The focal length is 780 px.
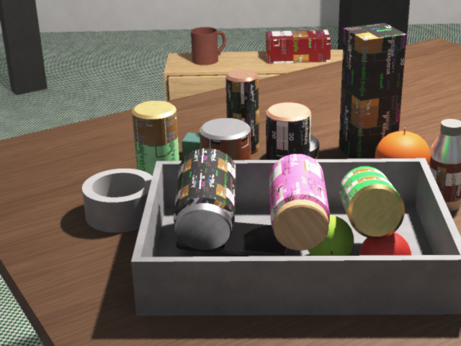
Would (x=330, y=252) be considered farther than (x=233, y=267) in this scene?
Yes

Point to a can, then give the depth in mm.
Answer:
(371, 202), 914 mm

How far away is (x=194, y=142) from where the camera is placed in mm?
1272

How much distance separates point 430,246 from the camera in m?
1.03

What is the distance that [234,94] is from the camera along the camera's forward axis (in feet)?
4.12

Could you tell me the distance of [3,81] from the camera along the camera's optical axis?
3568 mm

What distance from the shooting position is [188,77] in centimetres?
220.4

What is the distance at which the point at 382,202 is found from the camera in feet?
3.00

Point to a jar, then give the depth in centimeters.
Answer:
(205, 199), 97.3 centimeters

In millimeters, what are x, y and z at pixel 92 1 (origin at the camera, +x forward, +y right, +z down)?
(4172, -733, -909)

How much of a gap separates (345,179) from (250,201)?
173 millimetres

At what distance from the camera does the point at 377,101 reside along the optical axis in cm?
122.3

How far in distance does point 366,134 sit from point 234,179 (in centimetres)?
29.9

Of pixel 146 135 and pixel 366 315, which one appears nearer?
pixel 366 315

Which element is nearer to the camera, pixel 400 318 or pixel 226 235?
pixel 400 318

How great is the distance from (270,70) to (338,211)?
3.744ft

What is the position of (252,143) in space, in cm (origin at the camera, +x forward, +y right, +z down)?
(129.5, 3.6, -4.9)

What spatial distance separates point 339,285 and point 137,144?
42.3 centimetres

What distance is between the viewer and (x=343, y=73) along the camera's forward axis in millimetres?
1253
